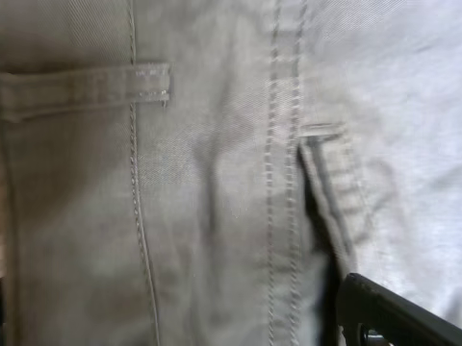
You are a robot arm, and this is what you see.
Input: if the hand moves 3.2 inches straight ahead, does it still fall short of the grey cloth at (168, 106)
Output: no
Input: In the image, to point at the grey cloth at (168, 106), up or down for the end effector?
Output: Up, in its own frame.
Input: Find the left/right offset of the grey cloth at (168, 106) relative to the tips of the gripper.
Output: About 0.3 inches to the left.
